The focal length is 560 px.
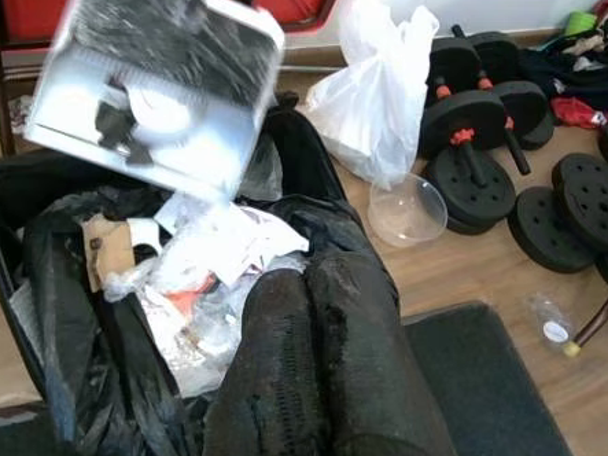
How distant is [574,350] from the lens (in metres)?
1.14

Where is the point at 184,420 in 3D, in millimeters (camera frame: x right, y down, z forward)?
(-142, 231, 676)

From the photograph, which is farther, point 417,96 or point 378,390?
point 417,96

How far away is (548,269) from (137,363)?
946mm

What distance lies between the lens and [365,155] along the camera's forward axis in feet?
3.81

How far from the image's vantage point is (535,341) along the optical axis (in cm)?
115.0

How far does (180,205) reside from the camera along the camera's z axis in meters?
0.80

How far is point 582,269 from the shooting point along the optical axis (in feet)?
4.25

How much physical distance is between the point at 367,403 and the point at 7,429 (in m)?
0.86

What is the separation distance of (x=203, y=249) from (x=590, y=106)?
1.28 m

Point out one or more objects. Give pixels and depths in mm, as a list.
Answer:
- white plastic bag (384, 98): 1126 mm

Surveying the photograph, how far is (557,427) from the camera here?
3.483ft

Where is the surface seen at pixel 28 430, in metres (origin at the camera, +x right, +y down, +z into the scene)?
(-0.387, 0.284, 0.782)

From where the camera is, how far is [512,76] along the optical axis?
141.1 centimetres

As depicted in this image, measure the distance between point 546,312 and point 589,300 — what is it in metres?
0.14

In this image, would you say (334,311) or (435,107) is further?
(435,107)

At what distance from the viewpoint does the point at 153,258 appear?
770 mm

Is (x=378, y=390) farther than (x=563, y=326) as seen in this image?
No
